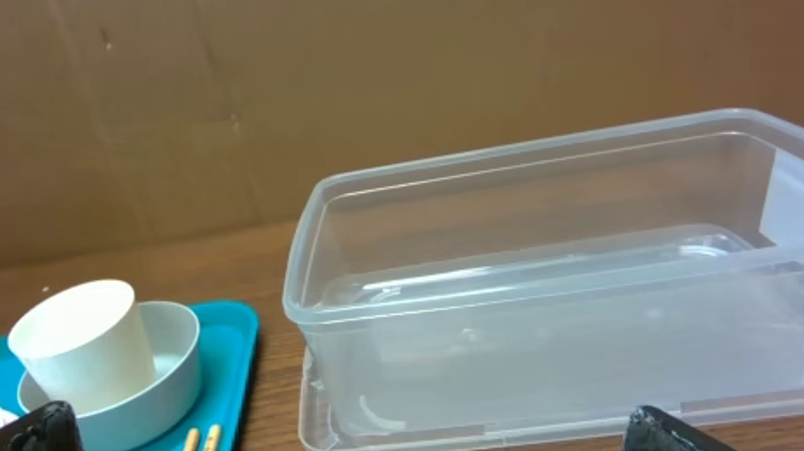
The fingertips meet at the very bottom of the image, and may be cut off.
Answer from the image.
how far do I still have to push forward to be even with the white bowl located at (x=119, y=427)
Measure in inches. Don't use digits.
Seven inches.

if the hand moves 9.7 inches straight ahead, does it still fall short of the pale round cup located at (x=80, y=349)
Nope.

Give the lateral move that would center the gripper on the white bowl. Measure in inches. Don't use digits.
Left: five inches.

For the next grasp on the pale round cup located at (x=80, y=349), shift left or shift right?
Left.

